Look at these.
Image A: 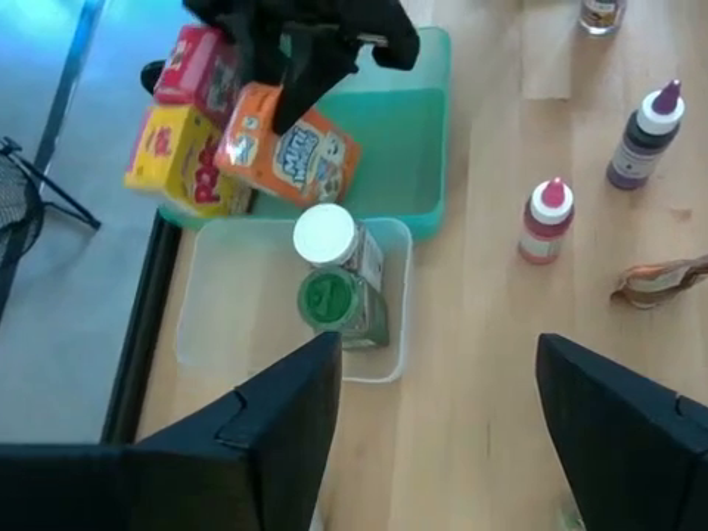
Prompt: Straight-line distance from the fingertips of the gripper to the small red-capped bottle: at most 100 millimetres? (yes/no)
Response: no

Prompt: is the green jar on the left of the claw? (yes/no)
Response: yes

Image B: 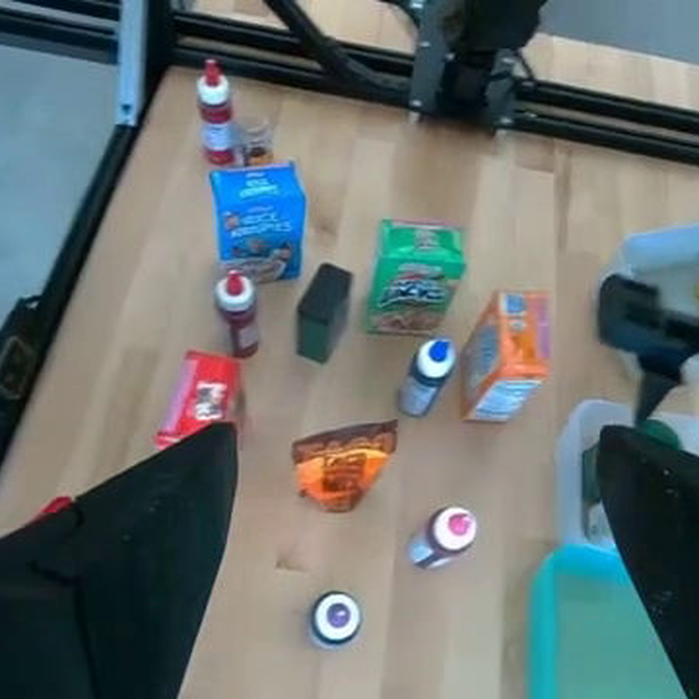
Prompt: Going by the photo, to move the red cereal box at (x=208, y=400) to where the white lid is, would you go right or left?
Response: right

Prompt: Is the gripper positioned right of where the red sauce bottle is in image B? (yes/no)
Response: yes

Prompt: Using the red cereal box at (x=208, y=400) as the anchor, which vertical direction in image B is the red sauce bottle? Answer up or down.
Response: up

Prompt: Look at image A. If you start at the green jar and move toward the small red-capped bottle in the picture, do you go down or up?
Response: up

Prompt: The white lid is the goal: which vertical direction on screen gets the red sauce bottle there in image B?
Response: down

